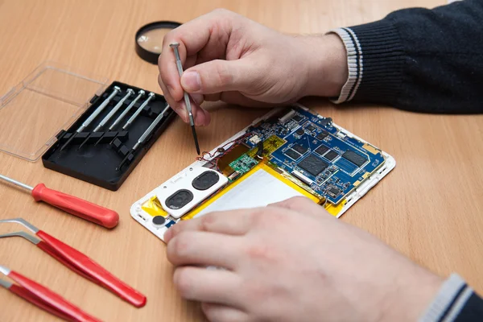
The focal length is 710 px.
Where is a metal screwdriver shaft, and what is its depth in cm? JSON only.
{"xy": [186, 94], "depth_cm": 57.0}
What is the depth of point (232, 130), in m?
0.598
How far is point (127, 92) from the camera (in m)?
0.613
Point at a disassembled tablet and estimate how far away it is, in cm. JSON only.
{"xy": [270, 170], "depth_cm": 55.9}
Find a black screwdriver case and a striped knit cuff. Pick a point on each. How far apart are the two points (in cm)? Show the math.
Black screwdriver case: at (106, 150), depth ~ 56.7 cm
Striped knit cuff: at (372, 62), depth ~ 61.3 cm
Offset across the image ~ 23.5 cm
Depth offset = 61.3 - 56.7 = 4.6 cm
Total distance = sqrt(offset across the image**2 + depth offset**2) = sqrt(23.5**2 + 4.6**2) = 23.9 cm
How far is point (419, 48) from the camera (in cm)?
61.2
